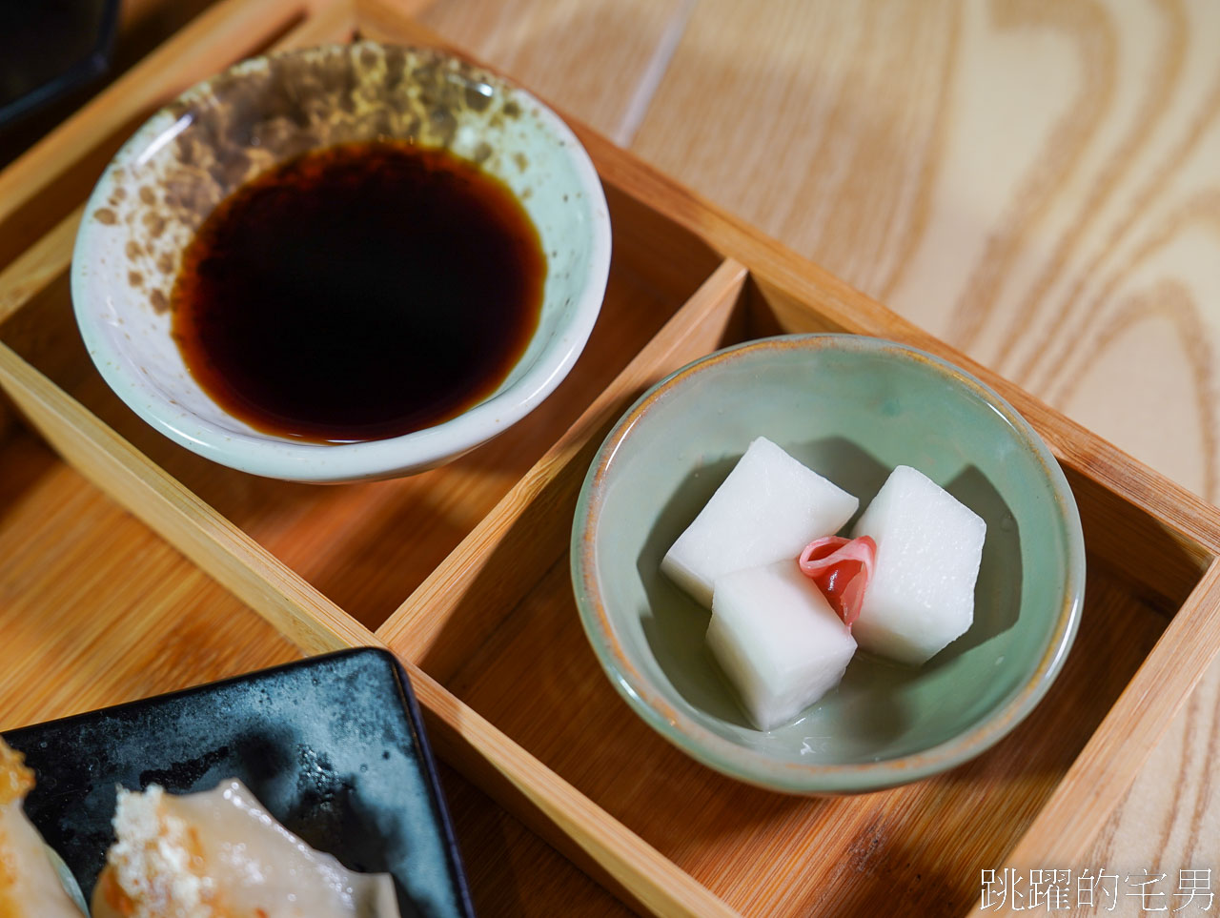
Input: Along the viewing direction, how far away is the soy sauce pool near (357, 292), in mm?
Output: That's 326 millimeters.
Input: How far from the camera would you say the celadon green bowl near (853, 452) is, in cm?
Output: Roughly 30.5 centimeters.
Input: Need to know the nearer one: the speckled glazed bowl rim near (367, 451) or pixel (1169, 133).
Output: The speckled glazed bowl rim near (367, 451).
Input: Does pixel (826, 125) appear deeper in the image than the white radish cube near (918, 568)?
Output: Yes
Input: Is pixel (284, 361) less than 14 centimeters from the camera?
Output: No
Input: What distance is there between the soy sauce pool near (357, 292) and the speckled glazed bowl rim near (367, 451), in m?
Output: About 0.058 meters apart.
